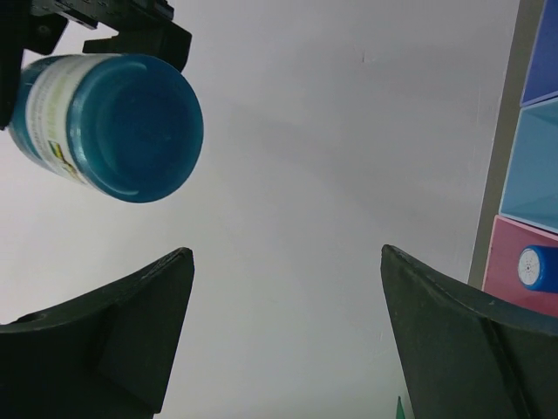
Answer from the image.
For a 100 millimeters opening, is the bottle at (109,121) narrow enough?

yes

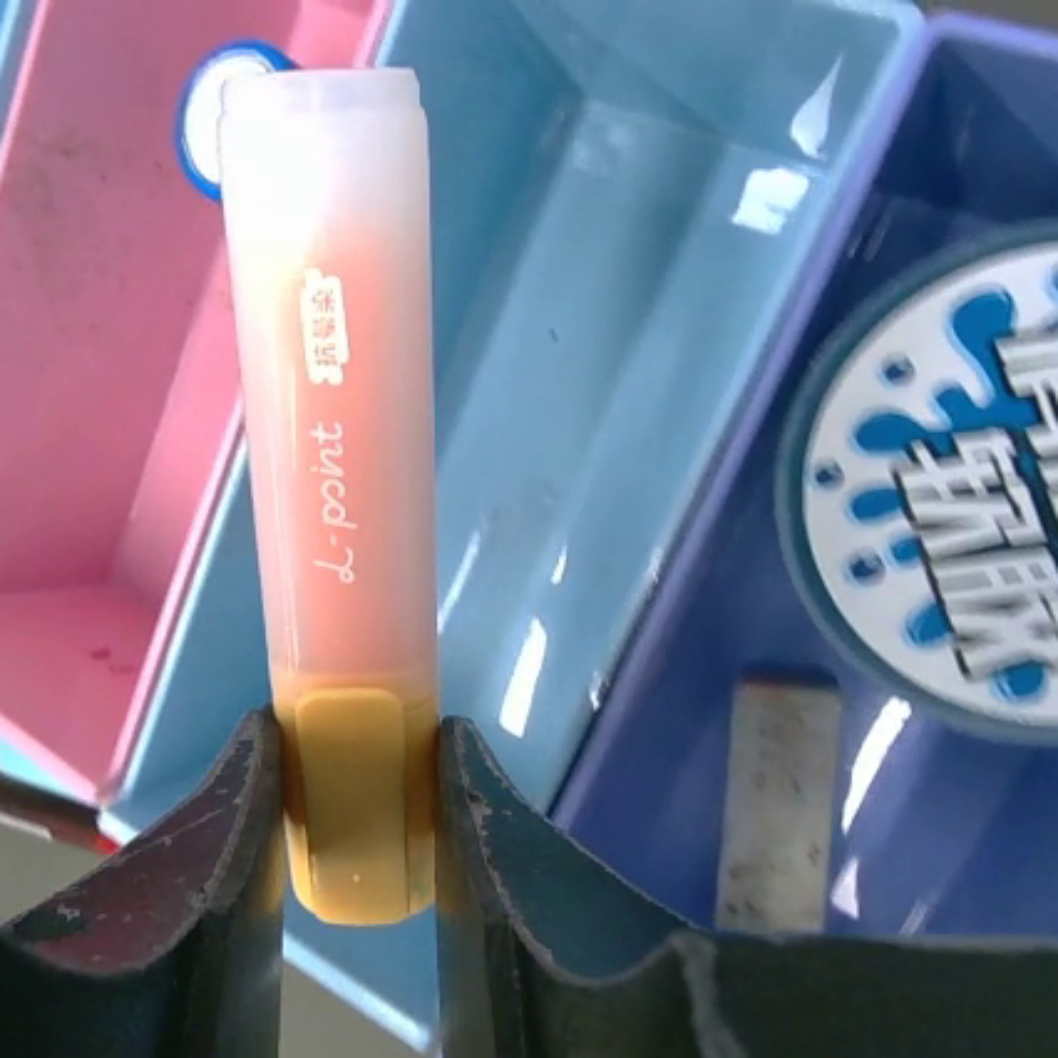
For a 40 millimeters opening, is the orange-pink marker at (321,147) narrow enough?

yes

